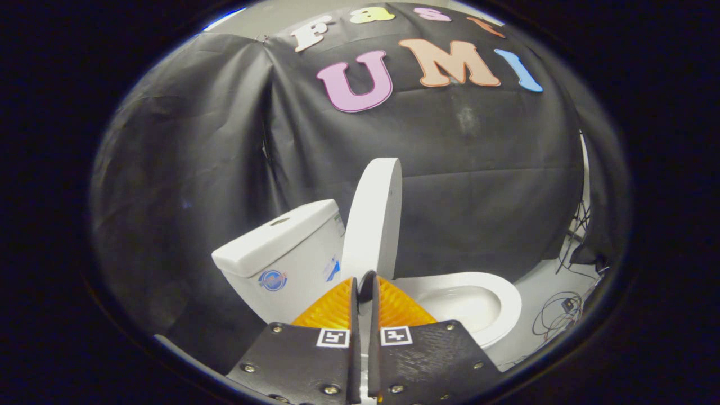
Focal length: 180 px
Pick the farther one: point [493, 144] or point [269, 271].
Point [493, 144]
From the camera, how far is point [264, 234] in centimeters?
About 30.5 cm
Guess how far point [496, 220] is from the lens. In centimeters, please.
About 62.9 cm
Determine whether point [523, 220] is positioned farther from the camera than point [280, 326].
Yes
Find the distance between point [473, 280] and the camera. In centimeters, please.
About 41.5 cm
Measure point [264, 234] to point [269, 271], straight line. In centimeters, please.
About 8.5 cm
